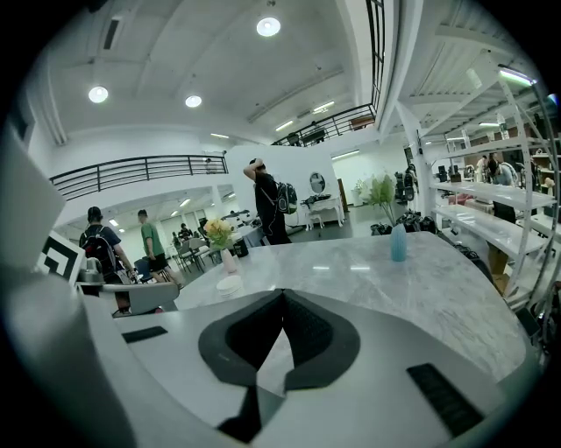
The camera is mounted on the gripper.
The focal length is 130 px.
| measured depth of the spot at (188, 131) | 374.2 centimeters |
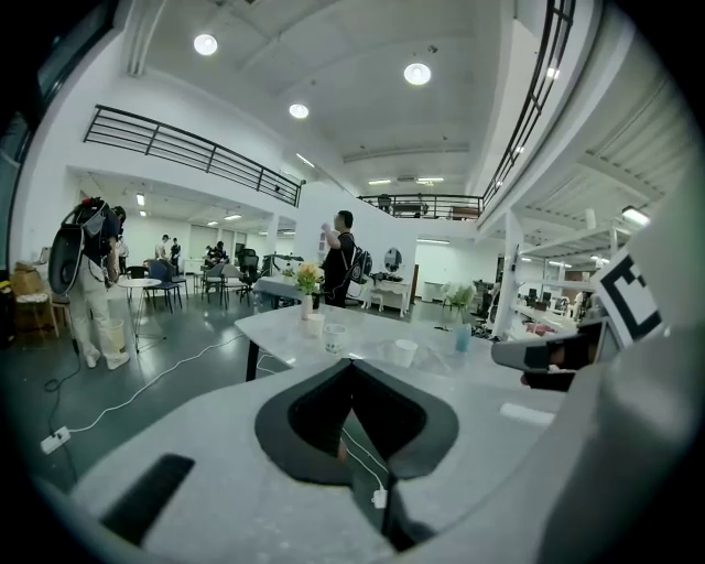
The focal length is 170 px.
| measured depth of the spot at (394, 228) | 402.5 centimeters |
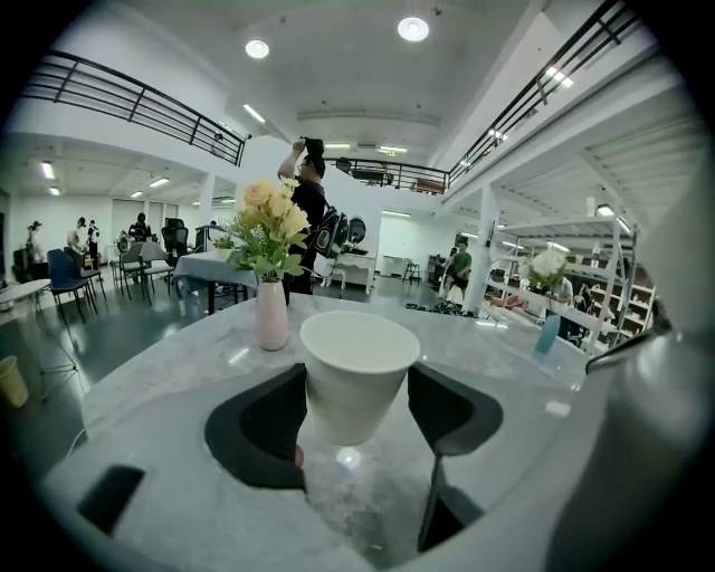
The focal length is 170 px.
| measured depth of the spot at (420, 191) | 464.1 centimeters |
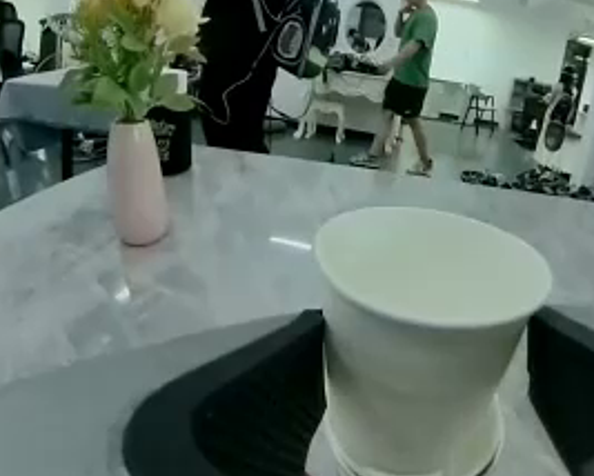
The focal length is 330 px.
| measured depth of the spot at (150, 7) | 29.4 centimeters |
